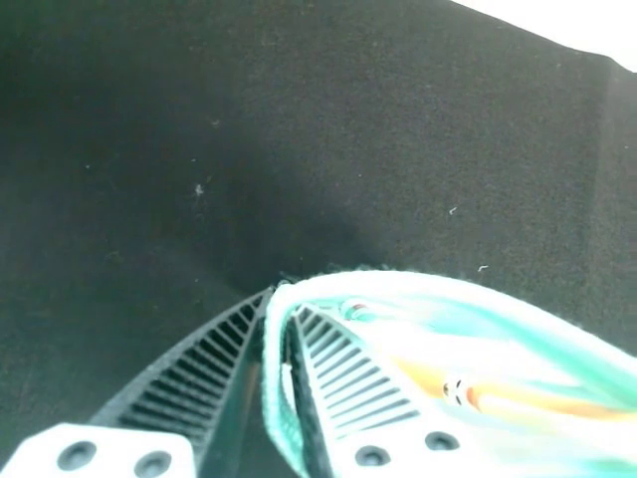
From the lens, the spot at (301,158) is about 0.25m away.
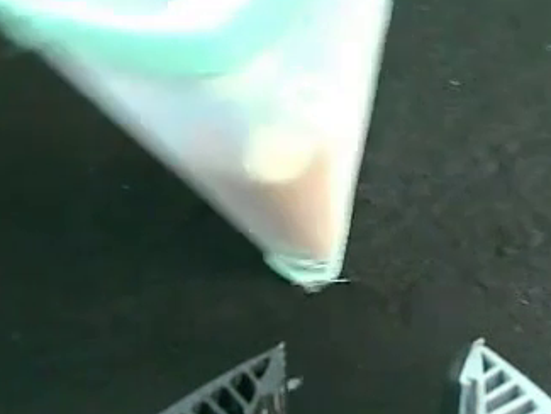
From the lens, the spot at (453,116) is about 0.28m away.
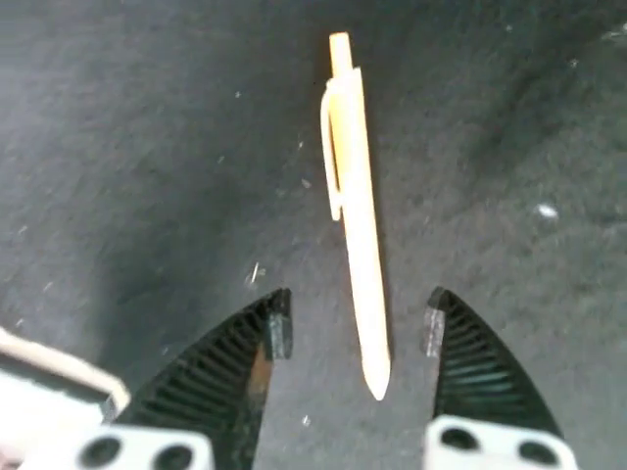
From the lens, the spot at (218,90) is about 0.16m away.
